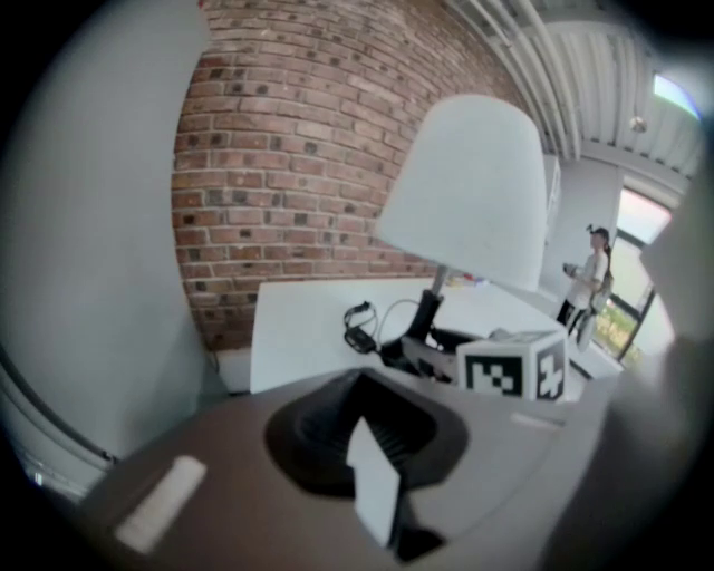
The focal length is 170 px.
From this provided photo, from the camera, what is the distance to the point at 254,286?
55.8 cm

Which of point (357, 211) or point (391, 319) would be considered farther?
point (357, 211)

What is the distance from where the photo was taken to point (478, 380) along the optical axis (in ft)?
0.354

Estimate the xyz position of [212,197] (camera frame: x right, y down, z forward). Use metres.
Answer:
(-0.436, -0.265, 0.376)

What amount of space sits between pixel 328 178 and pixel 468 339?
582 mm

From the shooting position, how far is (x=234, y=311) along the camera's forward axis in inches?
22.10

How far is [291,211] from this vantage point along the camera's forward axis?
0.504 metres

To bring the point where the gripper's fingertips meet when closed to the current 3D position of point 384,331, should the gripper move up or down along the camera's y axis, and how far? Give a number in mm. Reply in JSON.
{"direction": "down", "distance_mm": 45}

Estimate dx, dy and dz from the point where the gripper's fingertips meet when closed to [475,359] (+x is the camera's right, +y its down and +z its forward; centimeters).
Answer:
(8.7, 0.6, 0.4)

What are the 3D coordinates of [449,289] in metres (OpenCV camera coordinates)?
(0.381, 0.014, 0.658)

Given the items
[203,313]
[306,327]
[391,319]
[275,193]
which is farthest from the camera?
[203,313]

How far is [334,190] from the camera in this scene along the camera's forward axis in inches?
20.79

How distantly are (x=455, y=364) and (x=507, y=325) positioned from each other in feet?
1.763

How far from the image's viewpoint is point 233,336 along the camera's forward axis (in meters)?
0.599

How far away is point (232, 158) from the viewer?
352mm

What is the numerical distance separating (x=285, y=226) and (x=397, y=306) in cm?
43.9

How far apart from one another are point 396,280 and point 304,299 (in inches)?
14.30

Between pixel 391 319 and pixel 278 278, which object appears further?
pixel 278 278

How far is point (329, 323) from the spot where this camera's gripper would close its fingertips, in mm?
241

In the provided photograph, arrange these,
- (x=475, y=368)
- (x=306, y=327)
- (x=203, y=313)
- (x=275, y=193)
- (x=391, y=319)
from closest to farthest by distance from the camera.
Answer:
1. (x=475, y=368)
2. (x=306, y=327)
3. (x=391, y=319)
4. (x=275, y=193)
5. (x=203, y=313)

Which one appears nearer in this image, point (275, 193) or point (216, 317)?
point (275, 193)

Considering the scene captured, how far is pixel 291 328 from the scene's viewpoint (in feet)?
1.002

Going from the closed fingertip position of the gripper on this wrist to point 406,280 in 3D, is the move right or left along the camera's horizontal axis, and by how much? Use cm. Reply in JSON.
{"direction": "right", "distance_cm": 18.3}

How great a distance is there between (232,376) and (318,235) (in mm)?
763

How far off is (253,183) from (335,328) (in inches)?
19.15

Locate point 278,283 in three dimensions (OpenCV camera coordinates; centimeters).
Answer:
(-22.3, -0.6, 44.4)

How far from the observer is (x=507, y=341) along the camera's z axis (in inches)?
4.06
